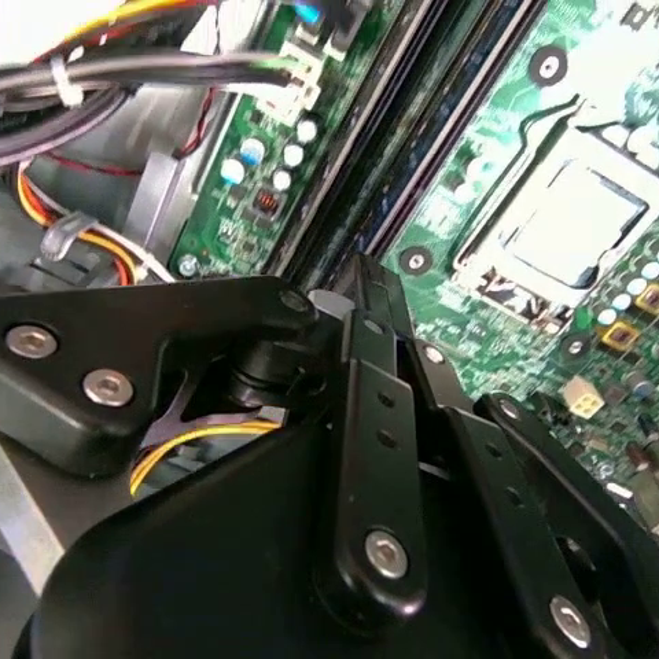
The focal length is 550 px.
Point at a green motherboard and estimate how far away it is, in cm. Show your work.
Location: (247, 202)
Edges: (234, 111), (328, 153)
Span in the image = √((328 − 234)² + (153 − 111)²) = 103 px
True span ≈ 3.4 cm
Depth = focal length × true span ÷ span in the image = 550 × 3.4 ÷ 103 = 18.2 cm
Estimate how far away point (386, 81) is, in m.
0.161
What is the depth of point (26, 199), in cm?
16.8
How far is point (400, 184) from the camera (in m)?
0.180
